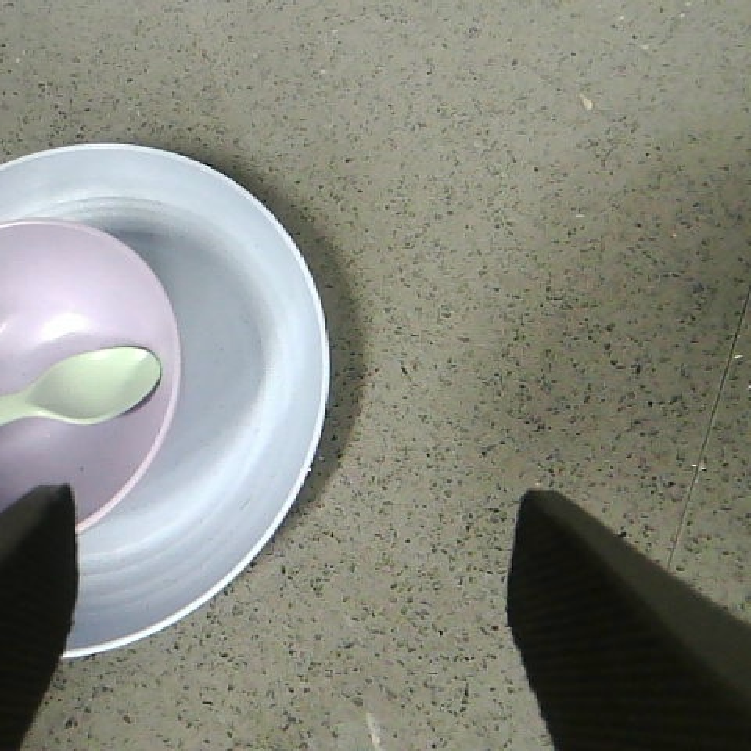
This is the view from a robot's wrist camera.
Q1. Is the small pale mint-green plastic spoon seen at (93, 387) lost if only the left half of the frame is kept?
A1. no

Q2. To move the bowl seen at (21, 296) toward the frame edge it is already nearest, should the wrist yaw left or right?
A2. right

